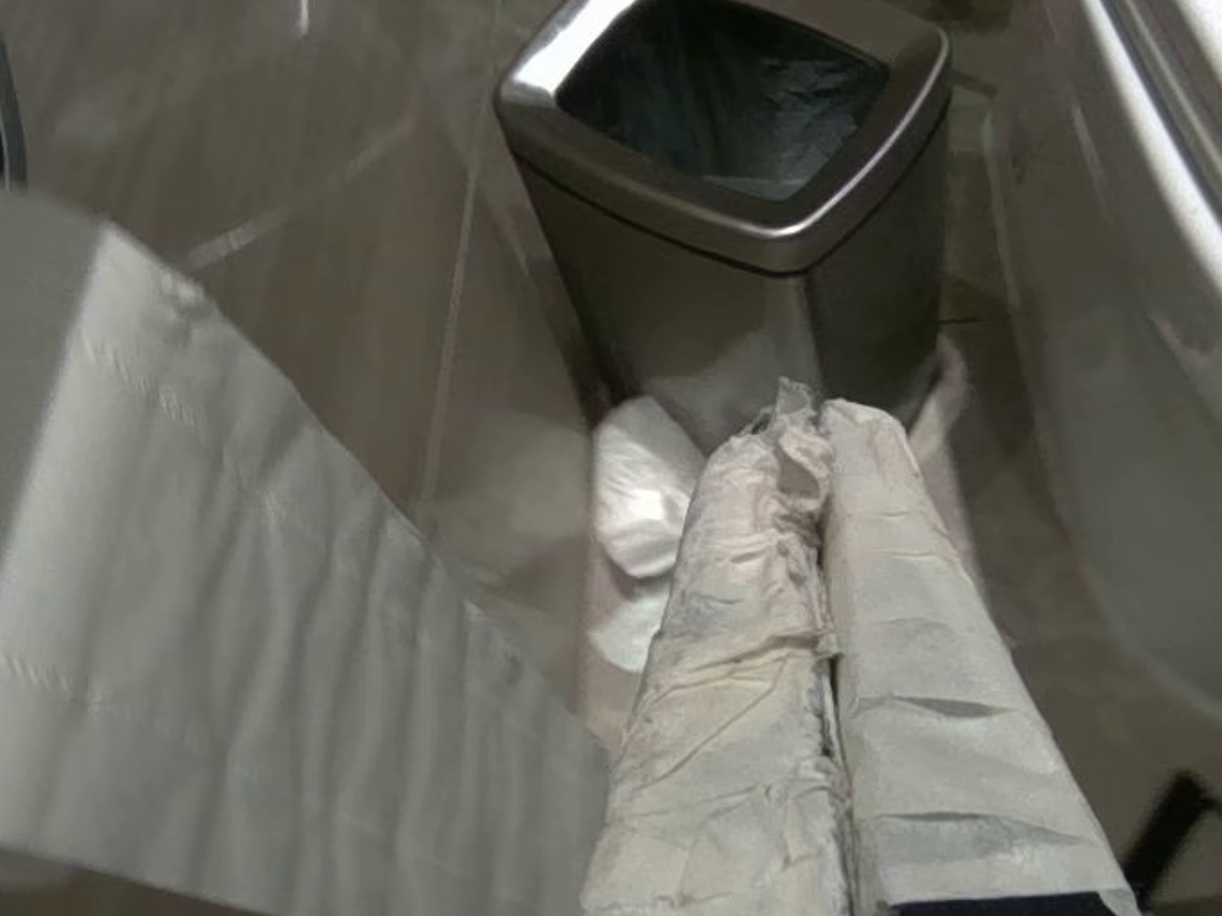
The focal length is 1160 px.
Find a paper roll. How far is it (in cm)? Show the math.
Position in the image: (72, 632)
Edges: (75, 865), (166, 269)
Apparent size = √((166 − 75)² + (865 − 269)²) = 603 px
Actual size ≈ 10.2 cm
Depth = focal length × actual size / apparent size = 1160 × 10.2 / 603 = 19.6 cm
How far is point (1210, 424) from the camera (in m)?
0.427
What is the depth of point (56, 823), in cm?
17.2
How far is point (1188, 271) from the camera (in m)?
0.391
